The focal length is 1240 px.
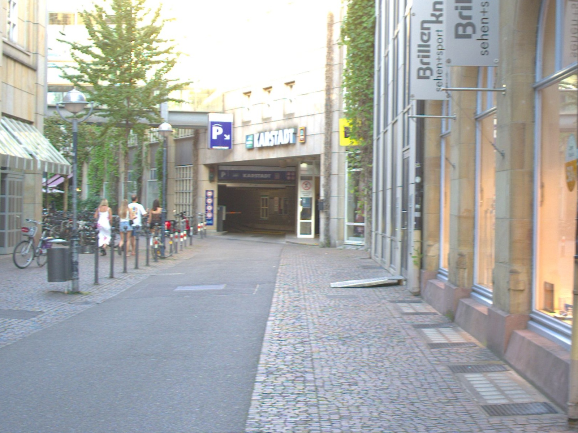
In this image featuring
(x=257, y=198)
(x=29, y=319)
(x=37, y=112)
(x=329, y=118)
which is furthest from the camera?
(x=257, y=198)

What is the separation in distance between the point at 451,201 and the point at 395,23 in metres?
10.6

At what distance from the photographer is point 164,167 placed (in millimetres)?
66164

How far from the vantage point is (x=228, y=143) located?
171ft

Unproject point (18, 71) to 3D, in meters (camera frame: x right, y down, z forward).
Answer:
(-7.35, -3.92, 33.69)

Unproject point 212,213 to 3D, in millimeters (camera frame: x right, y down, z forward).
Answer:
(-3078, -135, 49853)

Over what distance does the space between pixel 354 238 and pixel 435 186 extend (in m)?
22.7

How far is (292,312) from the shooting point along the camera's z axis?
17003 mm

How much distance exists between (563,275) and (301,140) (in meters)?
35.0

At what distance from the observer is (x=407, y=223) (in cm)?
2343

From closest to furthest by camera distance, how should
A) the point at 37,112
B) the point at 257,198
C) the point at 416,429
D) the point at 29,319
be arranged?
1. the point at 416,429
2. the point at 29,319
3. the point at 37,112
4. the point at 257,198

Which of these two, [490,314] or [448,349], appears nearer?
[448,349]

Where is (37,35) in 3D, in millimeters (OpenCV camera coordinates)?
(-7439, -5304, 36570)

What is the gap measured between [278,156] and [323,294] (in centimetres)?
2870

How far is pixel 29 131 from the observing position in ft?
109

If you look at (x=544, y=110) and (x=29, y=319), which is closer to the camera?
(x=544, y=110)

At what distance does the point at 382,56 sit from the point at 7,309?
57.5ft

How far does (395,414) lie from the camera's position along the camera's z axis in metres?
8.83

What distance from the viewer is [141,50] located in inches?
1560

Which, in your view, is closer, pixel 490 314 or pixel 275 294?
pixel 490 314

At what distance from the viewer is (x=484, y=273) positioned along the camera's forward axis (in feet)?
49.4

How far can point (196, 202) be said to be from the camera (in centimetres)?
6044

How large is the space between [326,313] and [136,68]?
25.2m
